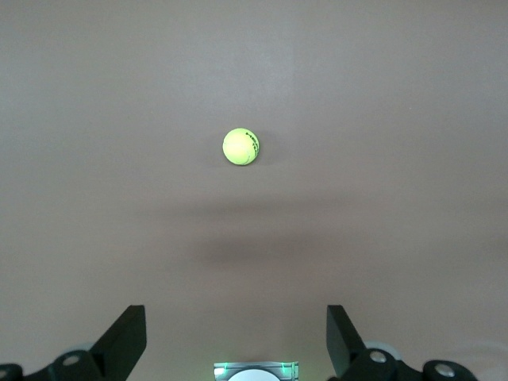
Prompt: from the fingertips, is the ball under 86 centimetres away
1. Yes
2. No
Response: 1.

